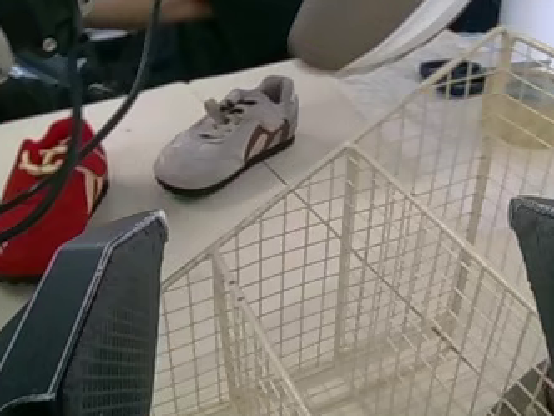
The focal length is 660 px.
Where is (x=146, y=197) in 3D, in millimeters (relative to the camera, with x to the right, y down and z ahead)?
(-117, -9, 585)

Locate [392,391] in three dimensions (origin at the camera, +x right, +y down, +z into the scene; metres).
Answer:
(0.072, 0.115, 0.405)

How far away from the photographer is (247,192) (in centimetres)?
59.4

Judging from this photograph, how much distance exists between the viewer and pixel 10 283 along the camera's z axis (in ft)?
1.597

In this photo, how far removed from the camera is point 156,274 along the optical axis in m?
0.099

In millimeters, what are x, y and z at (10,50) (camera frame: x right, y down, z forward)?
(-117, -69, 287)

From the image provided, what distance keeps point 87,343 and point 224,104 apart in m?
0.554

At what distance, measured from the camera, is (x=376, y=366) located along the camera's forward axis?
0.422 m

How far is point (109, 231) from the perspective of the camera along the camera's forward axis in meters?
0.090

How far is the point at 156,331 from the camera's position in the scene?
0.096 metres

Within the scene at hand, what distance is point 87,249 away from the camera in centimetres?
7.9

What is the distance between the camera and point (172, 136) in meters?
0.669

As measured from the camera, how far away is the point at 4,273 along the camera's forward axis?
469mm
